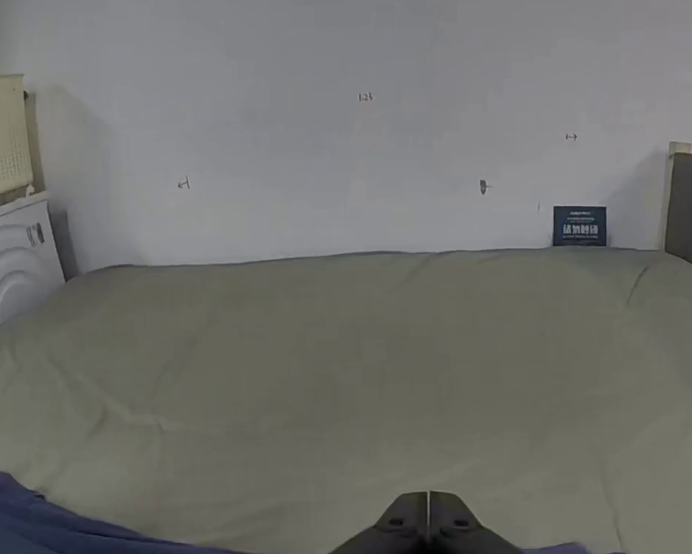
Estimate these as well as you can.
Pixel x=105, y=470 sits 45.2 cm from the camera.
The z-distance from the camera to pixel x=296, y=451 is 46.6 cm.
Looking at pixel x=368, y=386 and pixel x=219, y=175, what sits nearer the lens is pixel x=368, y=386.
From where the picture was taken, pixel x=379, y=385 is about 57.6 cm away.
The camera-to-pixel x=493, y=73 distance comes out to 107.9 cm.
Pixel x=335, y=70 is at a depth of 116.8 cm.
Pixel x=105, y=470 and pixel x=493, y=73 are 126.9 cm apart.
